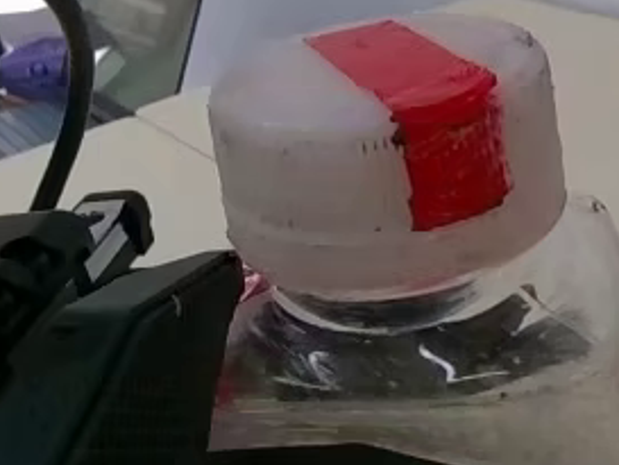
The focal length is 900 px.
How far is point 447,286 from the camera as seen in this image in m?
0.09

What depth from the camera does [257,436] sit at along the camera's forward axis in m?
0.10

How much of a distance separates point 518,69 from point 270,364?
4.3cm

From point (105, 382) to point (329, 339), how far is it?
0.102ft

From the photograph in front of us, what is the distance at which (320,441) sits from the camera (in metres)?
0.10

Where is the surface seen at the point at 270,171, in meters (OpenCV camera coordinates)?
(-0.003, -0.006, 0.083)

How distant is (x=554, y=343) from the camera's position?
0.10 meters

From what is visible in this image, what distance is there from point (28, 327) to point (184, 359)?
4.6cm

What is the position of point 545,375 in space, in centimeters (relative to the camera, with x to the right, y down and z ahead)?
(2.6, 1.6, 9.5)

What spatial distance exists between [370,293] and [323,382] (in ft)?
0.04

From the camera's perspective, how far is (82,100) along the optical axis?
198mm

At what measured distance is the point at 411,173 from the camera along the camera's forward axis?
0.08 m

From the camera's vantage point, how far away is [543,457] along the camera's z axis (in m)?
0.10

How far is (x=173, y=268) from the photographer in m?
0.09

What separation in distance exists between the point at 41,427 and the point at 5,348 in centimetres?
5.0

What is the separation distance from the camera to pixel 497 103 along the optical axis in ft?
0.26

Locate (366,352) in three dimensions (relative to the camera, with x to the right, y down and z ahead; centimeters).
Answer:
(0.6, 1.3, 9.4)
